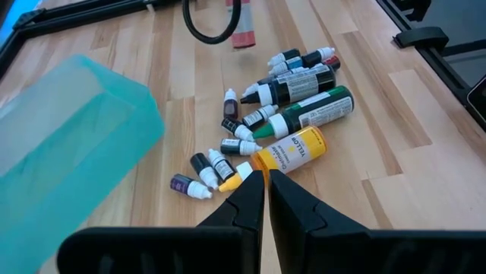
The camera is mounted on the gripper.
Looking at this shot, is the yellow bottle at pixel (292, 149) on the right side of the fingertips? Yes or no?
yes
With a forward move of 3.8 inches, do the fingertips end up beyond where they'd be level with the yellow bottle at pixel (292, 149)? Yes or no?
no
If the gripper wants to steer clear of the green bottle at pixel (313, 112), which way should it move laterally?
left
